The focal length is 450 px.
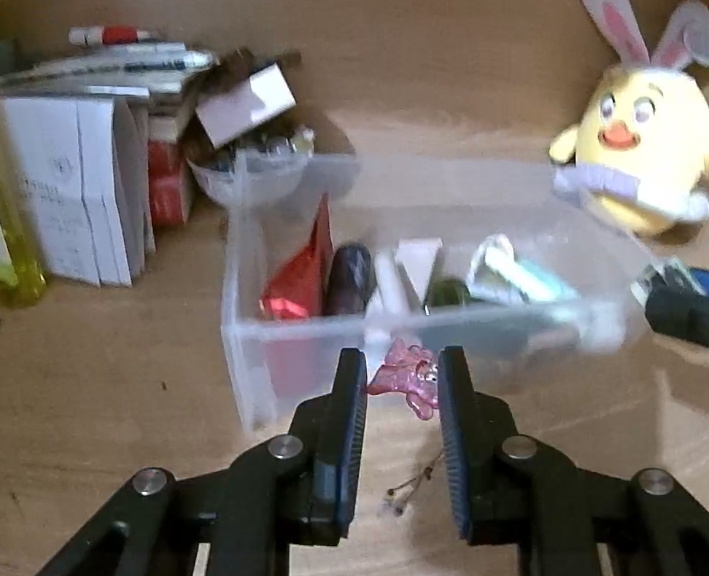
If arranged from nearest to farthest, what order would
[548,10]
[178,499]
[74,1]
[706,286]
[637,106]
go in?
[178,499] < [706,286] < [74,1] < [637,106] < [548,10]

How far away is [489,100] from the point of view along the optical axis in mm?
422

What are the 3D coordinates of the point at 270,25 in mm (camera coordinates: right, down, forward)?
(-80, -226, 339)

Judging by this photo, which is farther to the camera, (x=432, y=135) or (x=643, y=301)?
(x=432, y=135)

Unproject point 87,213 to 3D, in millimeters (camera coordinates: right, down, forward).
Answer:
(-174, -44, 251)

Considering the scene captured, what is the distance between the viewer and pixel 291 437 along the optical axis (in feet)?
0.285

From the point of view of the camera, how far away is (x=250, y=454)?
0.082 metres

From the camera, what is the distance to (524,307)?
0.660 feet

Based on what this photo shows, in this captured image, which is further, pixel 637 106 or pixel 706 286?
pixel 637 106

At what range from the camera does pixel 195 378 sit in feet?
0.801

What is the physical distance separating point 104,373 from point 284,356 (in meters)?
0.133

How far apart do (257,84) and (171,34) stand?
0.366ft

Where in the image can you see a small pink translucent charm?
(405, 376)

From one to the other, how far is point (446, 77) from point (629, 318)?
0.293 metres

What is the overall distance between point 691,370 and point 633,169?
192mm

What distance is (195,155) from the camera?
328 millimetres

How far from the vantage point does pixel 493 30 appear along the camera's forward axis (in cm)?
37.1

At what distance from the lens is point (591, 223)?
11.92 inches
